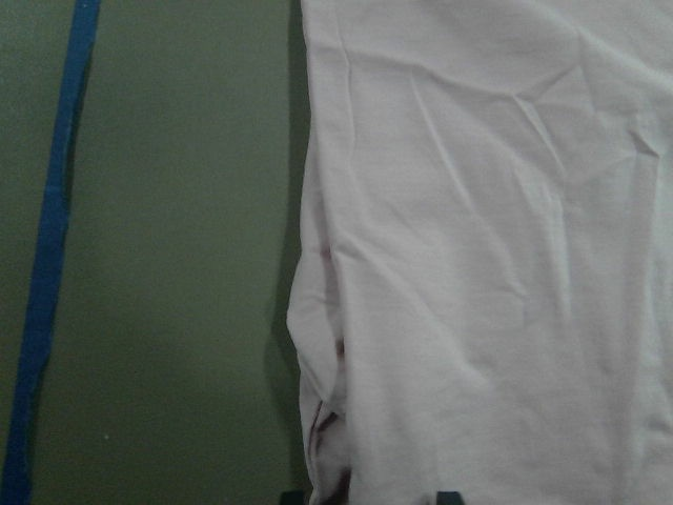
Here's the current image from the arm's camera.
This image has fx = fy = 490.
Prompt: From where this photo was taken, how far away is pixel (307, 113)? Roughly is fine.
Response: ~20 cm

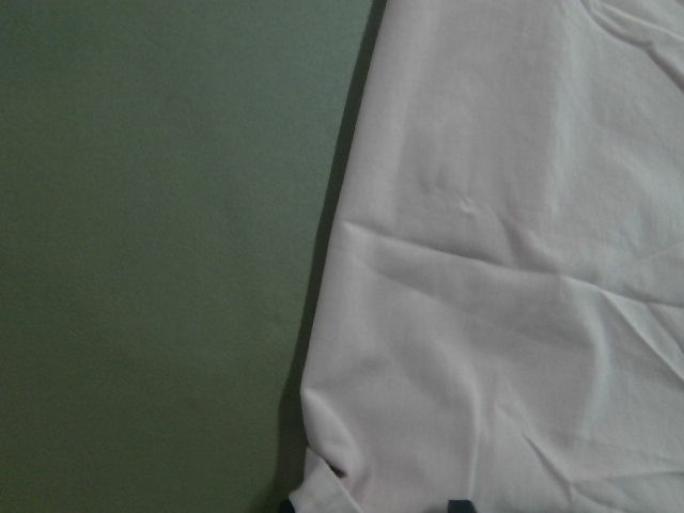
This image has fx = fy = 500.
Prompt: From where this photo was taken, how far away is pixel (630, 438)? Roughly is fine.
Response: ~20 cm

